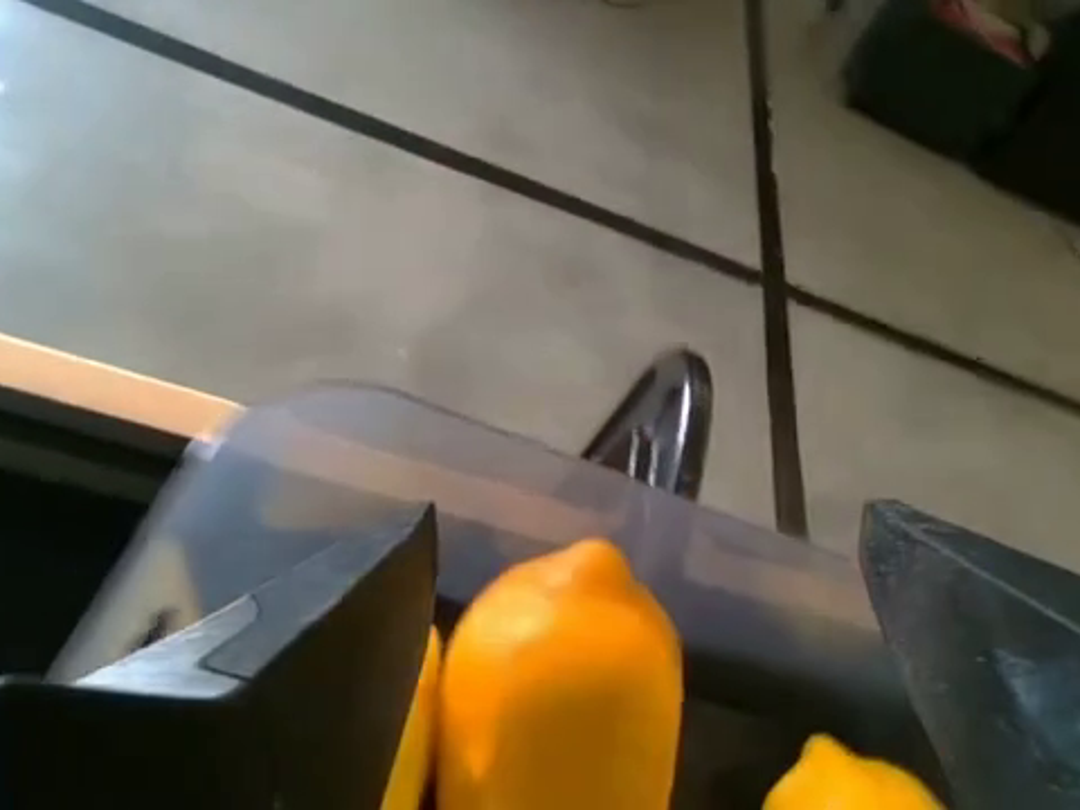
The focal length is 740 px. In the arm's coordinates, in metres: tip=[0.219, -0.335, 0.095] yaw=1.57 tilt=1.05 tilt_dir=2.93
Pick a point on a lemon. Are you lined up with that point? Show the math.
Lemon: pixel (563, 662)
Spot straight below the gripper: (594, 607)
Offset right in the image ≈ -0.005 m
Offset up in the image ≈ -0.010 m
Image right, in the arm's axes = (cos(yaw), sin(yaw)) = (cos(1.57), sin(1.57)) = (0.001, 1.000)
Image up, in the arm's axes = (-sin(yaw), cos(yaw)) = (-1.000, 0.001)
Move = offset right × image right + offset up × image up = -0.005 × (0.001, 1.000) + (-0.010) × (-1.000, 0.001) = (0.010, -0.005) m
New position = tip + move = (0.219, -0.335) + (0.010, -0.005) = (0.229, -0.340) m
Length of the move = √(0.010² + (-0.005)²) = 0.011 m
Lined up (within 0.02 m)? 0.011 < 0.02, so yes
